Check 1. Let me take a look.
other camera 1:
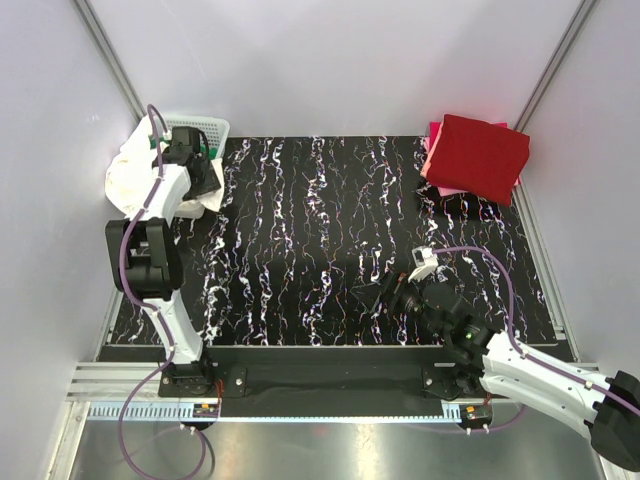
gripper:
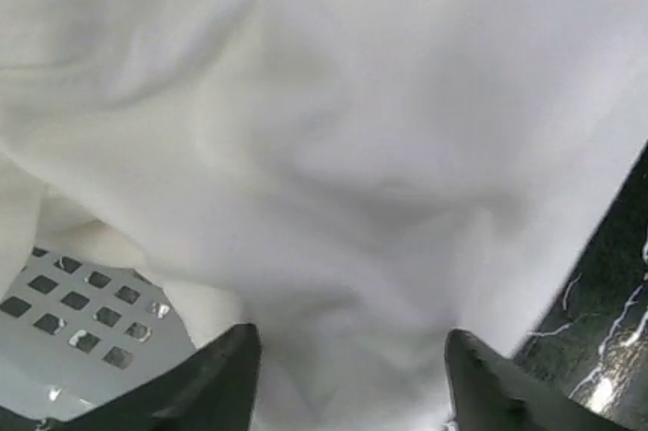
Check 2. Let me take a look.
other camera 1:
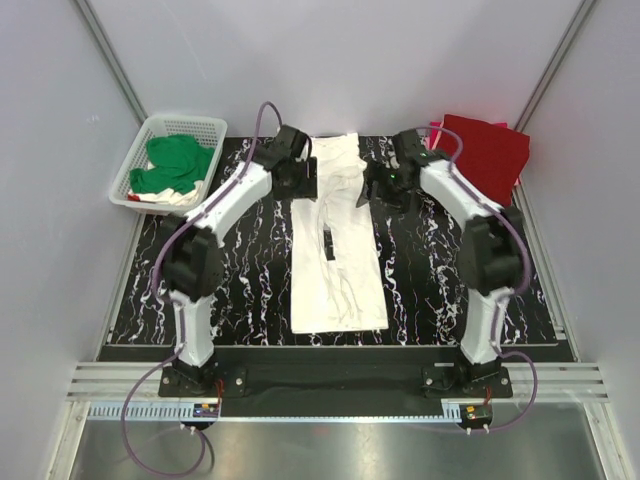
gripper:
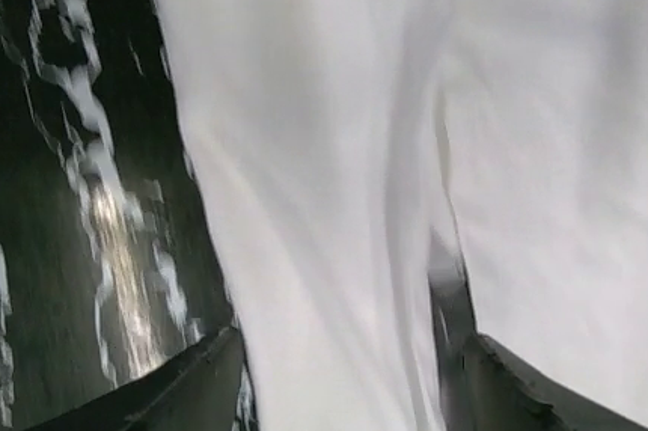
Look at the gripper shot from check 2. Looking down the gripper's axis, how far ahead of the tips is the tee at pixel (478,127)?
5.2 in.

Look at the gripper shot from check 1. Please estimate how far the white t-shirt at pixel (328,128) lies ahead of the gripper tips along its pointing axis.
0.7 in.

